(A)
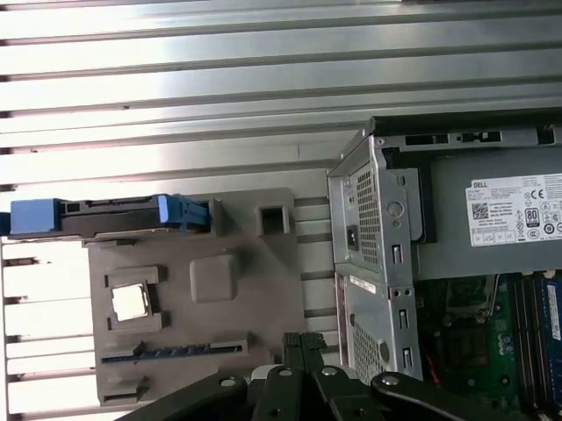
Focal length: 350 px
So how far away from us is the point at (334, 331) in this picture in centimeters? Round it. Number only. 37
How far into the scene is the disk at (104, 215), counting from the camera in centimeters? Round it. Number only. 22
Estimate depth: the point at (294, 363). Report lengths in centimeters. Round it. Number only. 13
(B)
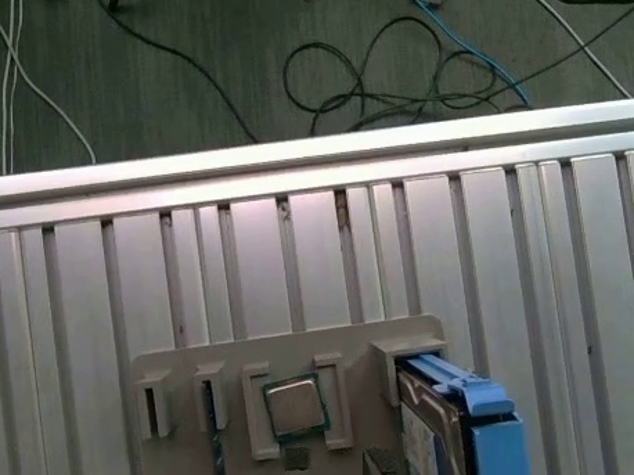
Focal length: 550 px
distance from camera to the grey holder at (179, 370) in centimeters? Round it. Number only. 36
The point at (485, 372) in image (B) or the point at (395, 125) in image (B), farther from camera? point at (395, 125) in image (B)
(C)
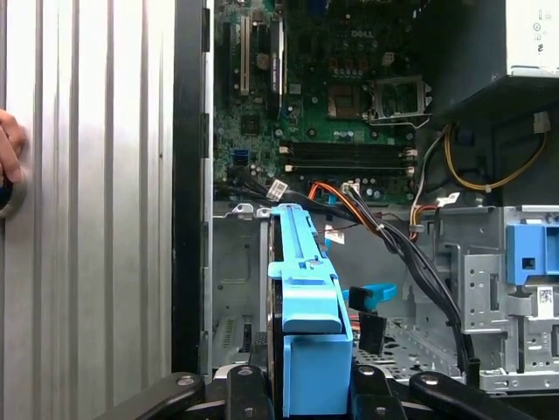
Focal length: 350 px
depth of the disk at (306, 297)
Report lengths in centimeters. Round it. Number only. 11
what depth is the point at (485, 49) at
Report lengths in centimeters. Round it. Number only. 30
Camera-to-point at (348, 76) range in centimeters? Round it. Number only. 41
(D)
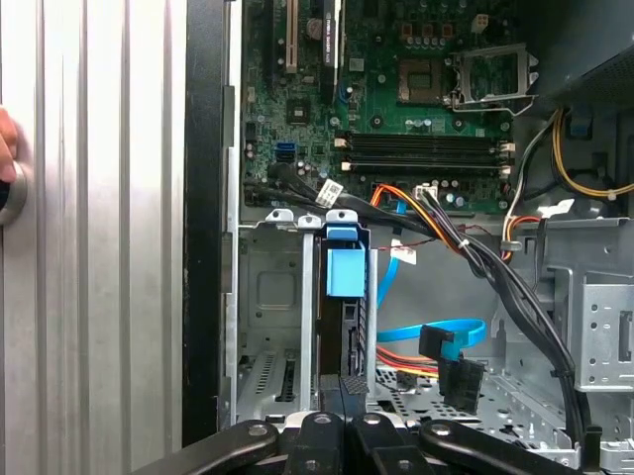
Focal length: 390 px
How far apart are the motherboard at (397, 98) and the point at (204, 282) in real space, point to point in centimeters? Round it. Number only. 25
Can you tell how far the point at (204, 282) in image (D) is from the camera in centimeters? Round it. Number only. 20
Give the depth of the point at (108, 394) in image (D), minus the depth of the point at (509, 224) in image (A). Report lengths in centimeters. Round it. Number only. 15
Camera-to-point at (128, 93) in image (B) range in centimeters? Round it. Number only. 124
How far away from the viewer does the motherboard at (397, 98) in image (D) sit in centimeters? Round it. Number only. 35
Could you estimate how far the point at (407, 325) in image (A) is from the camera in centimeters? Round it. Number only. 20
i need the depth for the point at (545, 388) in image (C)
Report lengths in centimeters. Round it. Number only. 26
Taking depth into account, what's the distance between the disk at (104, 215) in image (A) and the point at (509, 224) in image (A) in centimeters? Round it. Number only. 26
